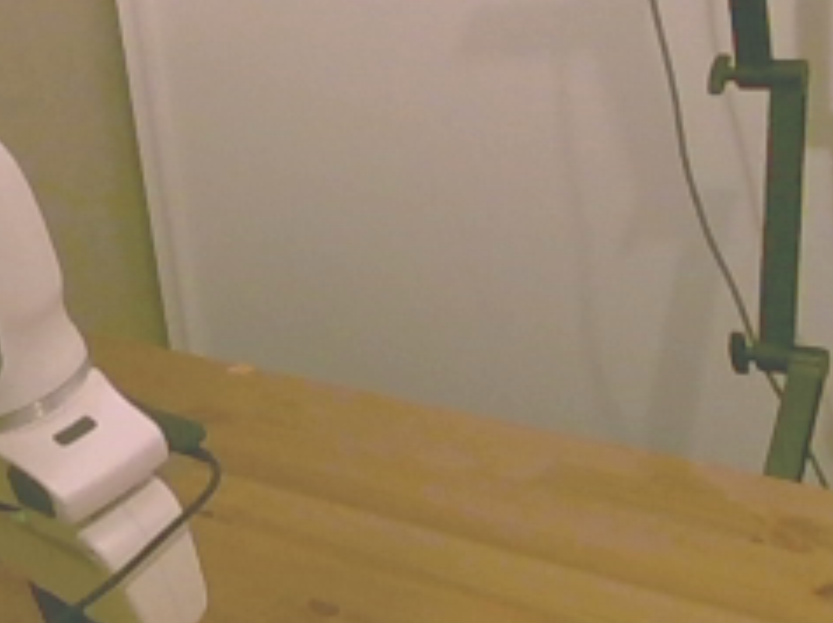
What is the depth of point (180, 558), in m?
0.649
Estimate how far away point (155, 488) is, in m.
0.652
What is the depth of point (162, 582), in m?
0.643
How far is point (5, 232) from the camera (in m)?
0.636
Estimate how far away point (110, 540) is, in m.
0.631
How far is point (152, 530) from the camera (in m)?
0.642
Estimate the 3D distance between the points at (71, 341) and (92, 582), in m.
0.118
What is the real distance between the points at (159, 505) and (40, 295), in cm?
11.4
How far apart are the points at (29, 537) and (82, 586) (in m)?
0.044
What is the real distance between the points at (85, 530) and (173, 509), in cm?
4.4
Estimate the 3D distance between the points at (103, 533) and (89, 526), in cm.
0.7
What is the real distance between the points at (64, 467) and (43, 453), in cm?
1.5
